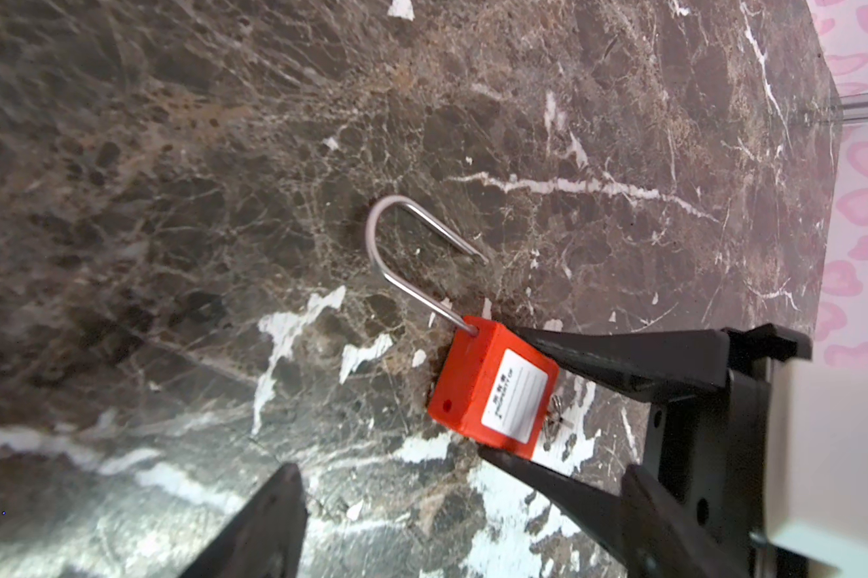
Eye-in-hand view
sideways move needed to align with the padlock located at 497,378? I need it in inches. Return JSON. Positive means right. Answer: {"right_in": 0.7}
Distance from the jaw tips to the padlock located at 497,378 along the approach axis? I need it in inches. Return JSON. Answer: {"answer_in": 2.5}
